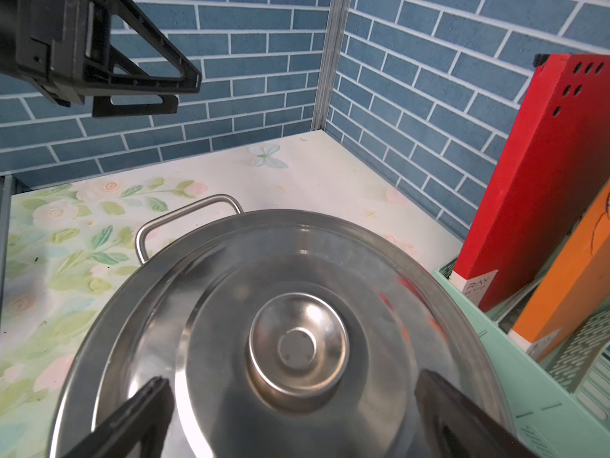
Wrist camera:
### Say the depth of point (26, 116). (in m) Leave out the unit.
0.423

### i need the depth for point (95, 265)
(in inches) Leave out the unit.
14.6

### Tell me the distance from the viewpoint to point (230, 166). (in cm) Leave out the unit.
58.9

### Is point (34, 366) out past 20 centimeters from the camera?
Yes.

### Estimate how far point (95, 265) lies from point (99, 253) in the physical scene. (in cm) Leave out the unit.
2.2

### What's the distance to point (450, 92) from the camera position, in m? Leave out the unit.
0.547

